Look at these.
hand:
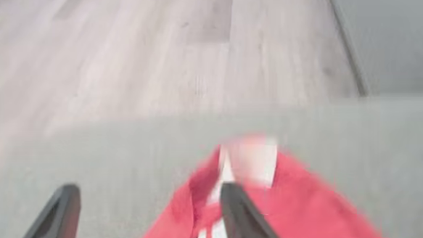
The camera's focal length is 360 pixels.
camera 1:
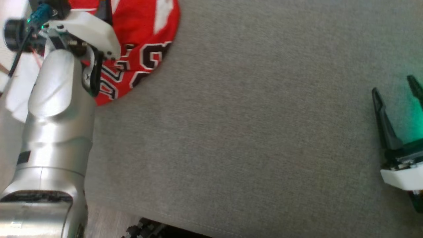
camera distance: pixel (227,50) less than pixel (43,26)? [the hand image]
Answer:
Yep.
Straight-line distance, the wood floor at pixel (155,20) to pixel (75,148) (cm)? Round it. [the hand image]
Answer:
110 cm.
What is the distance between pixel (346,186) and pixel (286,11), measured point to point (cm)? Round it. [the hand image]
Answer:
108 cm.
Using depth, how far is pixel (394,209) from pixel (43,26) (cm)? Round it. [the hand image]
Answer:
147 cm.
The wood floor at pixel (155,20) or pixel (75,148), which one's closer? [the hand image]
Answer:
Pixel (75,148).
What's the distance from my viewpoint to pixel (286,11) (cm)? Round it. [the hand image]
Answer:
122 cm.
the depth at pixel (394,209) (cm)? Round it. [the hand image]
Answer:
19 cm.
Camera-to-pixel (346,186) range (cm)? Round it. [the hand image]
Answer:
21 cm.
